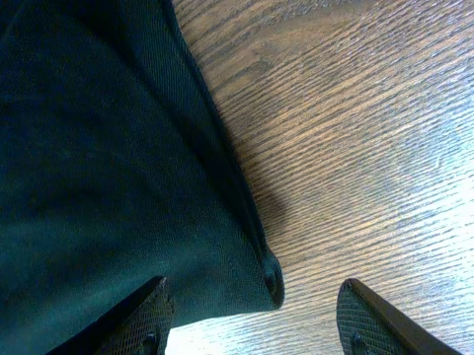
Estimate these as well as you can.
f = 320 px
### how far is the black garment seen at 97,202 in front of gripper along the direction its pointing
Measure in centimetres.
It's 5.8 cm.

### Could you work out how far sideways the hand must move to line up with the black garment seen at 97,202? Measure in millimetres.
74 mm left.

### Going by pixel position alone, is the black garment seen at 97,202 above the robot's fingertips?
Yes.

